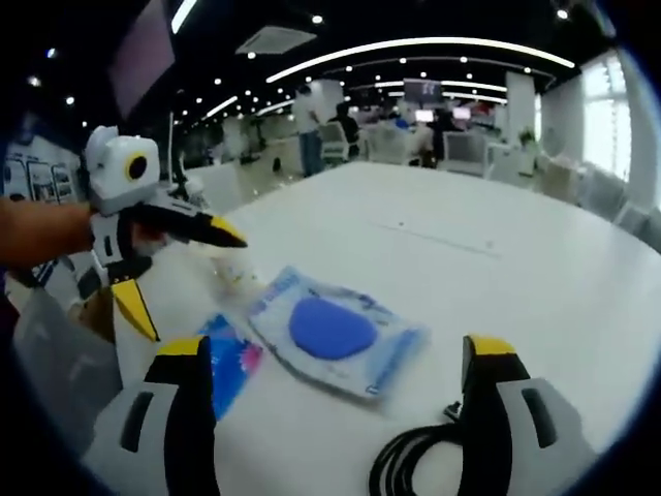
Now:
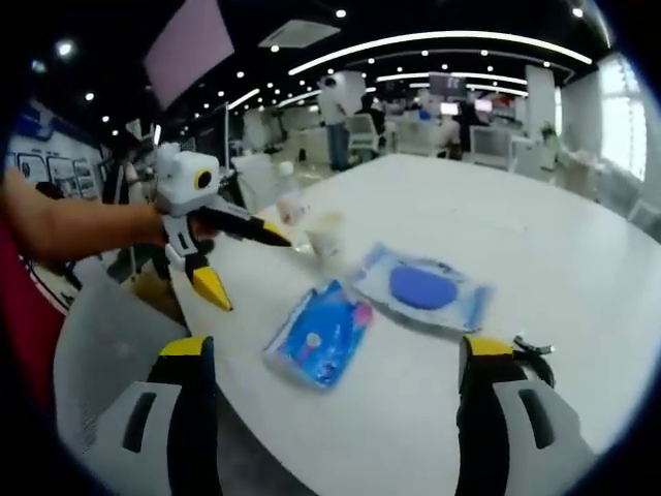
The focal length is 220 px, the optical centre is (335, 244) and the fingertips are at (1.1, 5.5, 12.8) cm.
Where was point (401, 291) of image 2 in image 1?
[298, 333]
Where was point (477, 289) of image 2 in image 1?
[403, 335]
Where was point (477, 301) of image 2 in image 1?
[397, 353]
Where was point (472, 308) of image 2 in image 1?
[386, 364]
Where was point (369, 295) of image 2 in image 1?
[263, 333]
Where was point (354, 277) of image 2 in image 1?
[254, 309]
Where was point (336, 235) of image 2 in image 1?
[234, 259]
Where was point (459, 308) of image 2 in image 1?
[367, 363]
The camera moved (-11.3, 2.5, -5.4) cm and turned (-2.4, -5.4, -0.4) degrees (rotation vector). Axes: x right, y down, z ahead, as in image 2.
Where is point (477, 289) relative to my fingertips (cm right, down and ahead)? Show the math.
Same point in image 1: (403, 335)
Lens distortion: too large to triangulate
Depth by eye ≈ 26.9 cm
Right of the camera ≈ 20.9 cm
Down from the camera ≈ 6.7 cm
Offset = (right, down, depth) − fingertips = (20.9, 6.7, 26.9) − (1.1, 5.5, 12.8) = (19.8, 1.2, 14.1) cm
Between the fingers? no
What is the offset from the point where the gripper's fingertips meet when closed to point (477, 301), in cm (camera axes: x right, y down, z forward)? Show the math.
Same point in image 1: (397, 353)
Lens distortion: too large to triangulate
Depth by eye ≈ 24.8 cm
Right of the camera ≈ 19.5 cm
Down from the camera ≈ 7.8 cm
Offset = (right, down, depth) − fingertips = (19.5, 7.8, 24.8) − (1.1, 5.5, 12.8) = (18.4, 2.3, 12.0) cm
Between the fingers? no
